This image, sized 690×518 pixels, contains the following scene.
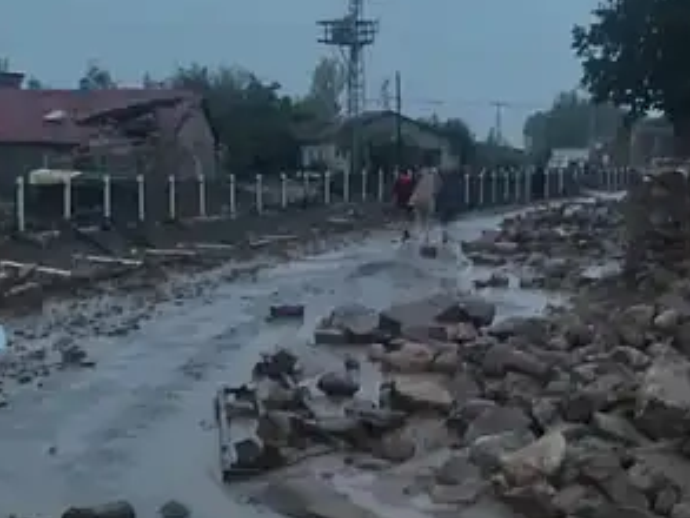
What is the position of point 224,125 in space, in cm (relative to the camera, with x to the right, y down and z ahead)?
(-468, -518, 5233)

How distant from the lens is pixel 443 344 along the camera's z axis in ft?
37.4

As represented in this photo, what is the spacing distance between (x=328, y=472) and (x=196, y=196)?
977 inches

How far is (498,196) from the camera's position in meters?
54.6

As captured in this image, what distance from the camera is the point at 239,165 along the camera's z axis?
5087cm

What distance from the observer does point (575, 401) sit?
24.9 ft

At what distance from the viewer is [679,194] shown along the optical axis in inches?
659

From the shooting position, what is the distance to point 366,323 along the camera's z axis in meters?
13.0

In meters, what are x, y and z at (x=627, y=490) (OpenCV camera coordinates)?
(1.36, 1.12, 6.34)

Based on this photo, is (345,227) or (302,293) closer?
(302,293)

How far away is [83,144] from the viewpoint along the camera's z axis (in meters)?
39.7

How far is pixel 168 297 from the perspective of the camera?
1802 centimetres

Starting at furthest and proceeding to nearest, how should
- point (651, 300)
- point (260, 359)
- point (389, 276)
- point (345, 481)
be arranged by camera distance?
point (389, 276)
point (651, 300)
point (260, 359)
point (345, 481)

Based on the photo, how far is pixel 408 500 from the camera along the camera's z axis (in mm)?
6959

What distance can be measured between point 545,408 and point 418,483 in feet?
3.49

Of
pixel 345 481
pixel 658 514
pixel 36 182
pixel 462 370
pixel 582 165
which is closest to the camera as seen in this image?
pixel 658 514

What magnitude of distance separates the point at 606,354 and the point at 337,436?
260 cm

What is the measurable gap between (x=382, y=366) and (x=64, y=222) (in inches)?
598

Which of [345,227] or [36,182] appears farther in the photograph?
[345,227]

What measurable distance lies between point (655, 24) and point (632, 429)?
2494cm

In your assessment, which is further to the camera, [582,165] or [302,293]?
[582,165]

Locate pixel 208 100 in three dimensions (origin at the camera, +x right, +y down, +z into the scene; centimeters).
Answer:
(-551, -641, 5418)

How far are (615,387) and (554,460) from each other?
3.73 feet
